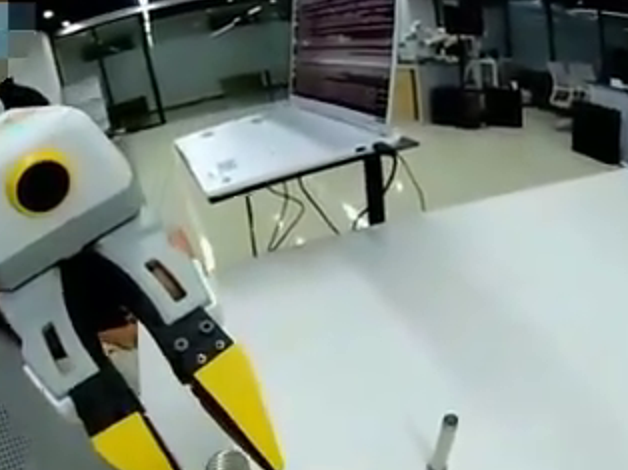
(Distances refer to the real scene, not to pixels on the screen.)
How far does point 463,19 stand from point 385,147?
16.140 ft

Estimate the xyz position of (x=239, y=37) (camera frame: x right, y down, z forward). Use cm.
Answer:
(-83.8, -261.1, 506.2)

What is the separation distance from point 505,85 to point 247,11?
10.784 feet

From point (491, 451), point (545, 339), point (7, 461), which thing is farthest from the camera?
point (545, 339)

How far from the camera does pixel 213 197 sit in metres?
0.472

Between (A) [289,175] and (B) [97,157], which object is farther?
(A) [289,175]

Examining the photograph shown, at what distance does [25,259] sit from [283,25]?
5696 millimetres

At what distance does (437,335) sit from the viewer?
1.358 feet

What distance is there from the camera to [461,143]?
398.3 centimetres

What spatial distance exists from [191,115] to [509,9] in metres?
4.357

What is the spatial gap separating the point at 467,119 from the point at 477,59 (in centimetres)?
80.8

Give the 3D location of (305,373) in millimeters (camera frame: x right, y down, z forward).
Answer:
(-6, 127, 380)

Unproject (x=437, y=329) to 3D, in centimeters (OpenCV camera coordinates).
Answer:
(13.1, 9.3, 42.3)

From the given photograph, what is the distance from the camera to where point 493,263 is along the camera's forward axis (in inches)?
21.00

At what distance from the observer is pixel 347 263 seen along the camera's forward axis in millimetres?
563

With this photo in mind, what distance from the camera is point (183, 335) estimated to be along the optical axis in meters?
0.151

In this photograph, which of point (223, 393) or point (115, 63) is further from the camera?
point (115, 63)

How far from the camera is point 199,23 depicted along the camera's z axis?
4889 millimetres

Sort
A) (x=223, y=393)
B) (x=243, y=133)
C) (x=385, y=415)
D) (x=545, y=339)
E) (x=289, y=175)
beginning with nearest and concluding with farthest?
(x=223, y=393) → (x=385, y=415) → (x=545, y=339) → (x=289, y=175) → (x=243, y=133)

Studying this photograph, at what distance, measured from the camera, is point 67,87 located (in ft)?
15.558

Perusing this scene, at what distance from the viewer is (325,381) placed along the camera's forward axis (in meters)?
0.368

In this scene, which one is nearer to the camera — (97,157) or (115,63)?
(97,157)

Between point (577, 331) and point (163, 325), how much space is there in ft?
1.422
